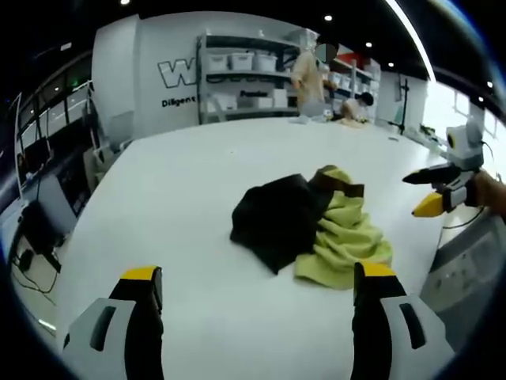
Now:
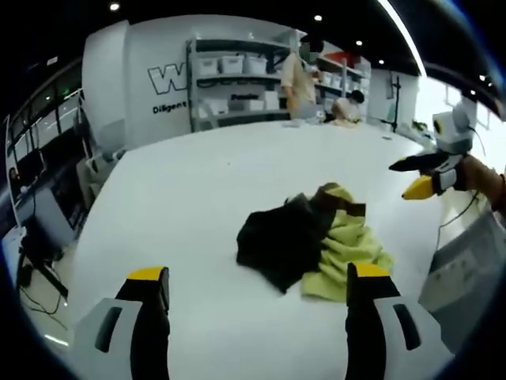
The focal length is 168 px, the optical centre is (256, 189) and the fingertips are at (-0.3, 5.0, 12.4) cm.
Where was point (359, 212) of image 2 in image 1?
[357, 193]
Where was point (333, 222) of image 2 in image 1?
[330, 202]
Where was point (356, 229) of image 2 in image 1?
[355, 213]
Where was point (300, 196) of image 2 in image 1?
[296, 174]
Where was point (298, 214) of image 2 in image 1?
[294, 190]
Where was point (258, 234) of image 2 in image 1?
[254, 211]
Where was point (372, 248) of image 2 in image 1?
[371, 233]
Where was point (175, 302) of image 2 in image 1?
[169, 289]
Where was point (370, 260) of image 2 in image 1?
[369, 244]
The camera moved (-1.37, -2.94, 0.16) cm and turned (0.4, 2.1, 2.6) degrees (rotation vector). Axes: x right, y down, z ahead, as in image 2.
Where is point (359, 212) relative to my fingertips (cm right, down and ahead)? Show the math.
In image 1: (357, 193)
Lens distortion: too large to triangulate
Estimated depth ≈ 19.3 cm
Right of the camera ≈ 13.7 cm
Down from the camera ≈ 3.0 cm
From the fingertips = (right, down, depth) − fingertips = (13.7, 3.0, 19.3) − (-0.3, 5.0, 12.4) = (14.0, -2.0, 6.9) cm
Would closing now pinch that exact spot? no
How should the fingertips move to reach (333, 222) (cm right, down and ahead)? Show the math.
In image 1: (330, 202)
Lens distortion: too large to triangulate
Estimated depth ≈ 21.6 cm
Right of the camera ≈ 10.8 cm
Down from the camera ≈ 4.5 cm
From the fingertips = (right, down, depth) − fingertips = (10.8, 4.5, 21.6) − (-0.3, 5.0, 12.4) = (11.1, -0.5, 9.2) cm
Would closing now pinch that exact spot? no
